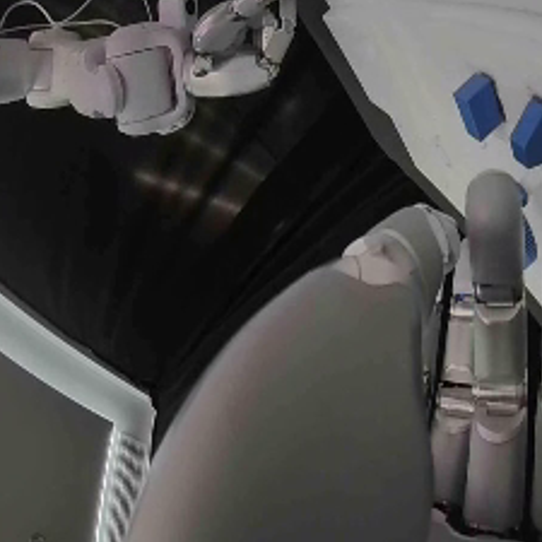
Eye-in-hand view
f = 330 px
Is the surface at (80, 169) more remote from the camera than the surface at (167, 367)? Return a boolean. -> False
For the surface at (97, 454) and the surface at (540, 254), which is farther from the camera? -> The surface at (97, 454).
Between the surface at (68, 287) and the surface at (61, 328), how far is it (centimeters)? -> Approximately 22.4 cm.
I want to know how far the surface at (97, 454) is from the surface at (80, 169). In centimeters, please. -> Approximately 80.2 cm.
